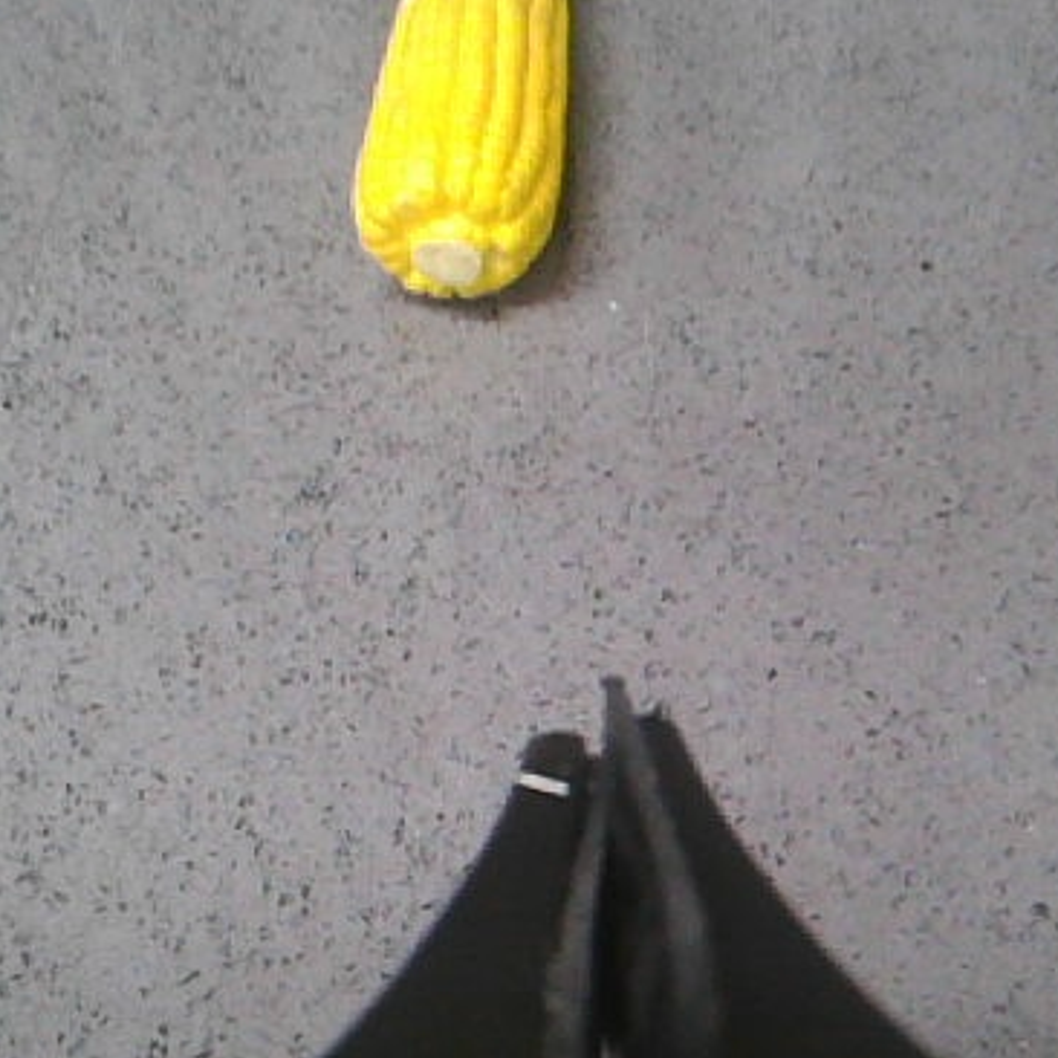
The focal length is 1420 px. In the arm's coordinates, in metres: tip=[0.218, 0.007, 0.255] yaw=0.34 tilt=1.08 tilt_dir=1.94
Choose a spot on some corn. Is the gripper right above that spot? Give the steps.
Corn: pixel (466, 122)
Where the gripper would land: below the picture
Gap right in the picture ≈ -0.038 m
Gap up in the picture ≈ 0.237 m
Picture right, in the arm's axes = (cos(yaw), sin(yaw)) = (cos(0.34), sin(0.34)) = (0.943, 0.333)
Picture up, in the arm's axes = (-sin(yaw), cos(yaw)) = (-0.333, 0.943)
Move = gap right × picture right + gap up × picture up = -0.038 × (0.943, 0.333) + 0.237 × (-0.333, 0.943) = (-0.115, 0.211) m
New position = tip + move = (0.218, 0.007) + (-0.115, 0.211) = (0.103, 0.218) m
Distance to move = √((-0.115)² + 0.211²) = 0.240 m
Lined up (within 0.02 m)? 0.240 ≥ 0.02, so no
